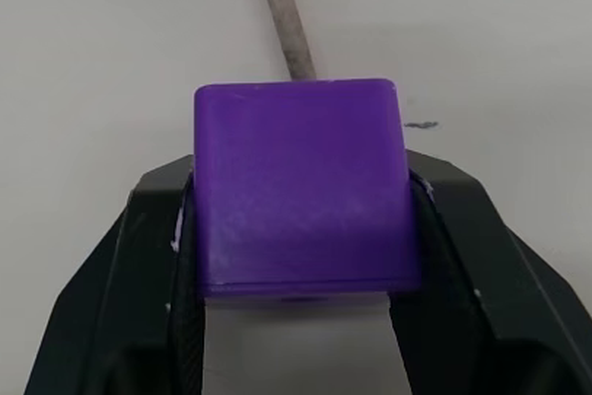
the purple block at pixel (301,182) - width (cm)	2.8
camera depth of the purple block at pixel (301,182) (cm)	7.6
